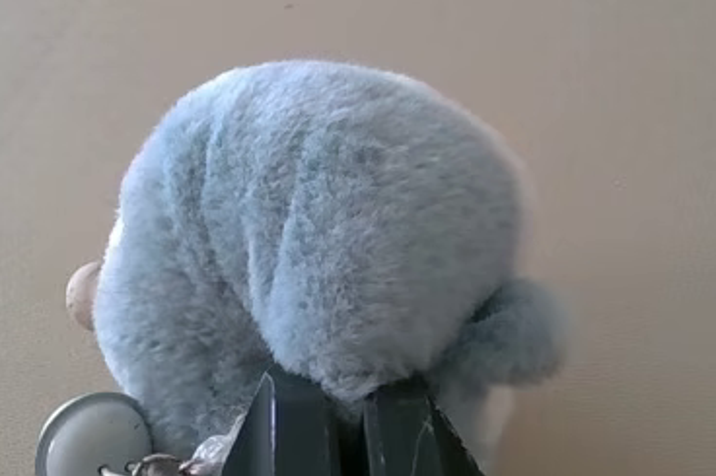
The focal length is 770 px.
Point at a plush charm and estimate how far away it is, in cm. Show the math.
Pixel: (320, 222)
Opposite edges: (313, 379), (321, 62)
Apparent size = √((321 - 313)² + (379 - 62)²) = 317 px
Real size ≈ 4.6 cm
Depth = focal length · real size / apparent size = 770 · 4.6 / 317 = 11.2 cm
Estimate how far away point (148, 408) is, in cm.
12.3
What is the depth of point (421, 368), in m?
0.107
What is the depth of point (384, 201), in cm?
10.3
